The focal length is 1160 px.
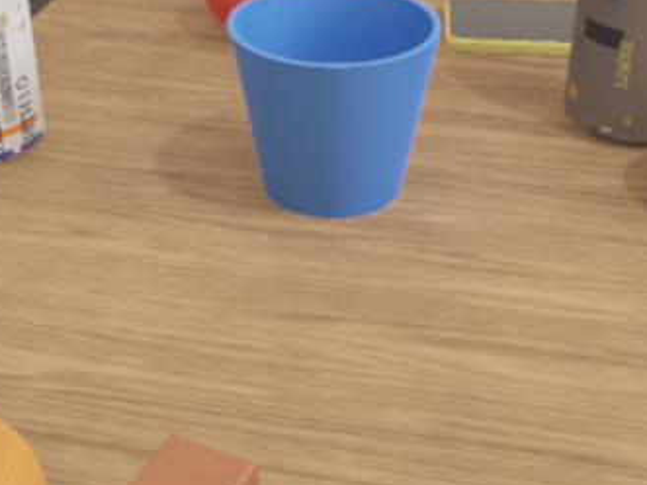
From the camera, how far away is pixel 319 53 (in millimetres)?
541

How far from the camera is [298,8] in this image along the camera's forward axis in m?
0.53

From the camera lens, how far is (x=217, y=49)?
66.1 cm

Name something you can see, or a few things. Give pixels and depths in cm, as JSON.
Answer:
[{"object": "cup", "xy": [333, 112], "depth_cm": 47.1}]

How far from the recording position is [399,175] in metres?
0.52

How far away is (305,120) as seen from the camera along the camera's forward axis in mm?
476

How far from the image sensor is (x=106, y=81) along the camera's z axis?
0.63m

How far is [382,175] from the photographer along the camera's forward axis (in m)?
0.50

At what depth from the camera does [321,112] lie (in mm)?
471

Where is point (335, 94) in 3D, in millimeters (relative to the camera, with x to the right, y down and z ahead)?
(5, -59, 465)
